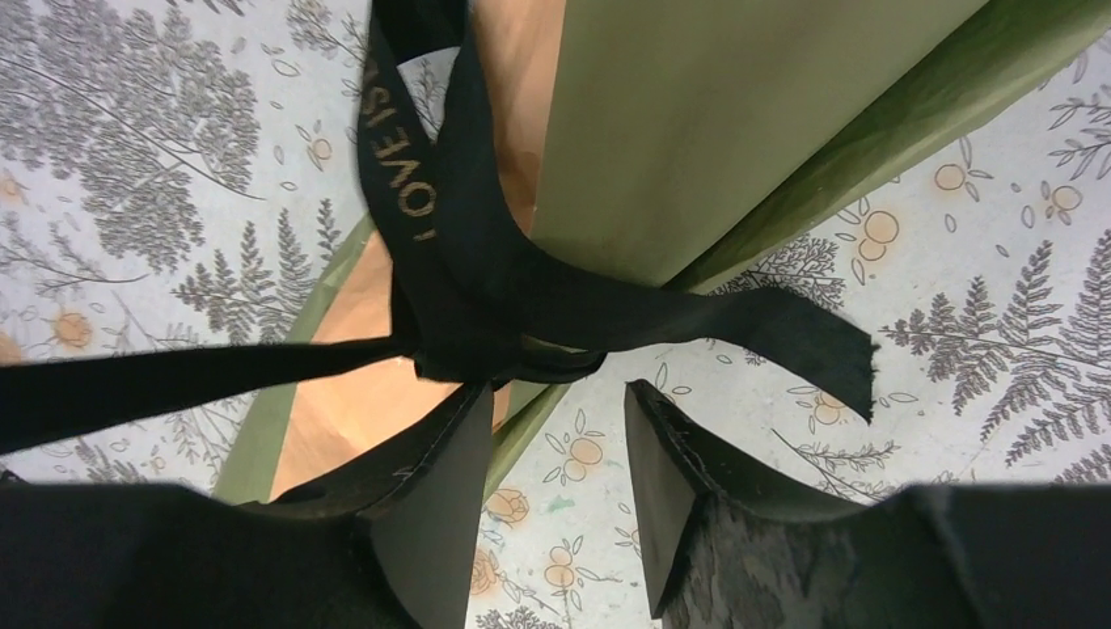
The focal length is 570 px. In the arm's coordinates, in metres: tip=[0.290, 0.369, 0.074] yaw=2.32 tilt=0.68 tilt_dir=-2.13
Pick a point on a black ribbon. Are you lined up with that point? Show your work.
Black ribbon: pixel (488, 298)
Where the gripper would land if lowered straight down: (570, 371)
Offset right in the picture ≈ -0.013 m
Offset up in the picture ≈ 0.027 m
Picture right, in the arm's axes = (cos(yaw), sin(yaw)) = (cos(2.32), sin(2.32)) = (-0.681, 0.732)
Picture up, in the arm's axes = (-sin(yaw), cos(yaw)) = (-0.732, -0.681)
Move = offset right × picture right + offset up × picture up = -0.013 × (-0.681, 0.732) + 0.027 × (-0.732, -0.681) = (-0.011, -0.028) m
Goal = tip + move = (0.290, 0.369) + (-0.011, -0.028) = (0.279, 0.341) m
Distance to move = √((-0.011)² + (-0.028)²) = 0.030 m
Lined up (within 0.02 m)? 0.030 ≥ 0.02, so no
